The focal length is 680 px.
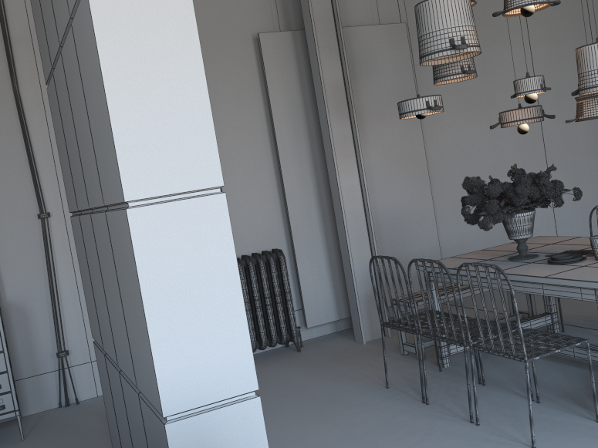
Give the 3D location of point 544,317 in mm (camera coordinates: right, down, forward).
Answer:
(2001, 761, 5605)

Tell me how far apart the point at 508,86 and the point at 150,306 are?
20.8ft

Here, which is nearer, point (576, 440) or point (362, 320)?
point (576, 440)

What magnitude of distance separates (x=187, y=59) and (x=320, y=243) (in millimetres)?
4189

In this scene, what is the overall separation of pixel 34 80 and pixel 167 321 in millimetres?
3971

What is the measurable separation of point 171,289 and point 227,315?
25cm

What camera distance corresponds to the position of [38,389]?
577cm

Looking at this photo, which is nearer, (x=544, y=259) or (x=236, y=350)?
(x=236, y=350)

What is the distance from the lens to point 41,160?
5.78m

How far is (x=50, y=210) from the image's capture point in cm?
582

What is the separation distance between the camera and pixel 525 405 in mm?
4206

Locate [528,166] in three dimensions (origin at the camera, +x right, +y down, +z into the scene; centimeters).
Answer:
(267, -67, 795)

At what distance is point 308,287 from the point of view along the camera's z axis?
6608 millimetres

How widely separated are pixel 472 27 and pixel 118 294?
9.53 feet

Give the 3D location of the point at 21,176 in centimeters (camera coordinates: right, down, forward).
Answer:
(-233, -40, 572)

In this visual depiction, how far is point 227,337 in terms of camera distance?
2.67m

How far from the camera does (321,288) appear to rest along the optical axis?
21.9ft

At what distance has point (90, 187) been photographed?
326 cm

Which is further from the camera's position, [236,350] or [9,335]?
[9,335]

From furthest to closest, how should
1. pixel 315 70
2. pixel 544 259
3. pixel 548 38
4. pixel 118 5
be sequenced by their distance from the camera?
pixel 548 38 → pixel 315 70 → pixel 544 259 → pixel 118 5

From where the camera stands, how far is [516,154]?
7.88 meters

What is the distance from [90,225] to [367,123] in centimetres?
394

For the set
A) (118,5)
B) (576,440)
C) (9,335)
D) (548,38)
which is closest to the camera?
(118,5)
